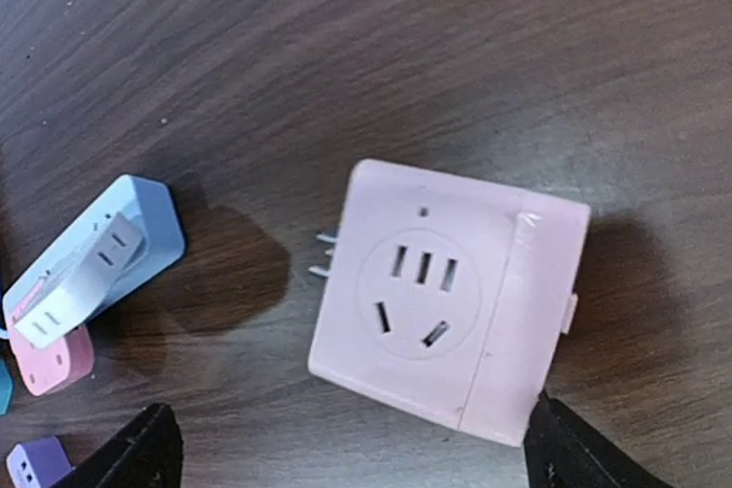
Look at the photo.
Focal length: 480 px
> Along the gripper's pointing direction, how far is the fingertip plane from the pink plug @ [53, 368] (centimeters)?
Around 8.4 centimeters.
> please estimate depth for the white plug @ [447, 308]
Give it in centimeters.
Around 10.5 centimeters.
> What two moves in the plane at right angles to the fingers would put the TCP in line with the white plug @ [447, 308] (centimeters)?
2.1 centimeters right, 1.7 centimeters up.
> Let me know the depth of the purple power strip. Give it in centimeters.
Around 23.5 centimeters.
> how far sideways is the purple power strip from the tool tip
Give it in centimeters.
20.8 centimeters left.
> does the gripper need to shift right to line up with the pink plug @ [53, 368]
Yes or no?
No.
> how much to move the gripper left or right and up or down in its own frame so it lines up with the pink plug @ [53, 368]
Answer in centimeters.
15.4 centimeters left, 8.6 centimeters down.
